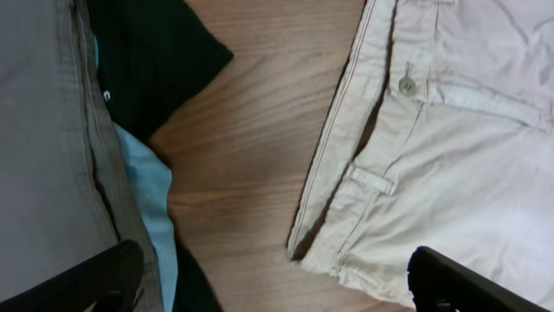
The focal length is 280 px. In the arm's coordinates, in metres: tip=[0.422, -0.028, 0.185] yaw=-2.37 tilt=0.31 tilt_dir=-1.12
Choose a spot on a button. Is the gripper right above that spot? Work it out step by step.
Button: pixel (407, 85)
Where the gripper would land: (258, 159)
Error right in the picture ≈ 0.151 m
Error up in the picture ≈ 0.076 m
Picture right, in the arm's axes = (cos(yaw), sin(yaw)) = (cos(-2.37), sin(-2.37)) = (-0.717, -0.697)
Picture up, in the arm's axes = (-sin(yaw), cos(yaw)) = (0.697, -0.717)
Move = error right × picture right + error up × picture up = 0.151 × (-0.717, -0.697) + 0.076 × (0.697, -0.717) = (-0.055, -0.160) m
New position = tip + move = (0.422, -0.028) + (-0.055, -0.160) = (0.367, -0.188) m
Distance to move = √((-0.055)² + (-0.160)²) = 0.169 m
Lined up (within 0.02 m)? 0.169 ≥ 0.02, so no
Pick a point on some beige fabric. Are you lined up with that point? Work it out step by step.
Beige fabric: pixel (445, 187)
Where the gripper would land: (258, 159)
Error right in the picture ≈ 0.207 m
Error up in the picture ≈ -0.033 m
Picture right, in the arm's axes = (cos(yaw), sin(yaw)) = (cos(-2.37), sin(-2.37)) = (-0.717, -0.697)
Picture up, in the arm's axes = (-sin(yaw), cos(yaw)) = (0.697, -0.717)
Move = error right × picture right + error up × picture up = 0.207 × (-0.717, -0.697) + (-0.033) × (0.697, -0.717) = (-0.171, -0.121) m
New position = tip + move = (0.422, -0.028) + (-0.171, -0.121) = (0.251, -0.149) m
Distance to move = √((-0.171)² + (-0.121)²) = 0.209 m
Lined up (within 0.02 m)? 0.209 ≥ 0.02, so no
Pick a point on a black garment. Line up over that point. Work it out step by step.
Black garment: pixel (164, 57)
Where the gripper would land: (258, 159)
Error right in the picture ≈ -0.084 m
Error up in the picture ≈ 0.094 m
Picture right, in the arm's axes = (cos(yaw), sin(yaw)) = (cos(-2.37), sin(-2.37)) = (-0.717, -0.697)
Picture up, in the arm's axes = (-sin(yaw), cos(yaw)) = (0.697, -0.717)
Move = error right × picture right + error up × picture up = -0.084 × (-0.717, -0.697) + 0.094 × (0.697, -0.717) = (0.126, -0.009) m
New position = tip + move = (0.422, -0.028) + (0.126, -0.009) = (0.548, -0.037) m
Distance to move = √(0.126² + (-0.009)²) = 0.126 m
Lined up before the move (within 0.02 m)? 0.126 ≥ 0.02, so no
